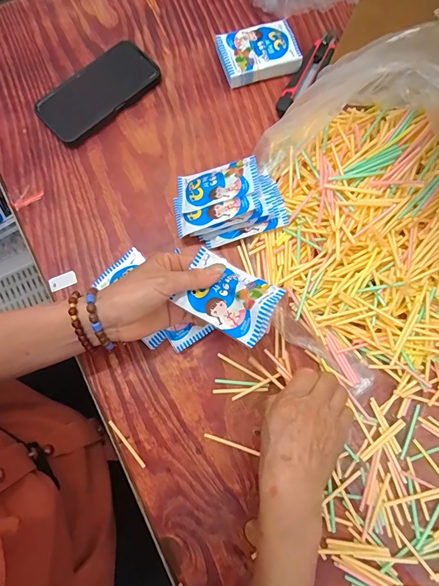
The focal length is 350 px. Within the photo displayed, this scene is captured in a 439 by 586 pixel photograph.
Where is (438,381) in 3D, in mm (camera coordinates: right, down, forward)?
(253, 102, 403)

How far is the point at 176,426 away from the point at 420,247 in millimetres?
342

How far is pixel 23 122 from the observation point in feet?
1.559

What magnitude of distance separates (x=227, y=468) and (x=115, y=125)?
1.496 ft

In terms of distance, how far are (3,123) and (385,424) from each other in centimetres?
61.8

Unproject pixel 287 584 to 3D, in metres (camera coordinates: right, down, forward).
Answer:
(0.053, 0.224, 0.269)

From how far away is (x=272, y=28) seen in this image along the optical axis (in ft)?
1.605

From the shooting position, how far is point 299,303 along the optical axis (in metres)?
0.412

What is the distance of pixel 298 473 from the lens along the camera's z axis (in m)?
0.310

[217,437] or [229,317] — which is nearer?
[229,317]

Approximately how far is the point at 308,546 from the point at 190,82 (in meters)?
0.556

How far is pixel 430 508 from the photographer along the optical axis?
0.377 metres

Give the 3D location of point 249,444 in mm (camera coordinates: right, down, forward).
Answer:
(33, 168, 387)

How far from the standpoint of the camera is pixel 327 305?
409 mm

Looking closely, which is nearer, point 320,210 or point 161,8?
point 320,210

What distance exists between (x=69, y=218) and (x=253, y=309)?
28.4cm

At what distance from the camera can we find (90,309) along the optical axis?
0.315 metres

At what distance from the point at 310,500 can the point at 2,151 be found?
1.783 feet

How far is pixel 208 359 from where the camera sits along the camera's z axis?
1.342 feet

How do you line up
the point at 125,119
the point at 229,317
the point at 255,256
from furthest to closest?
1. the point at 125,119
2. the point at 255,256
3. the point at 229,317

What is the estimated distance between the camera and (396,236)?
0.403 meters

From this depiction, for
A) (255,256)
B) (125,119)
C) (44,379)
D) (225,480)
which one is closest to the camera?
(225,480)
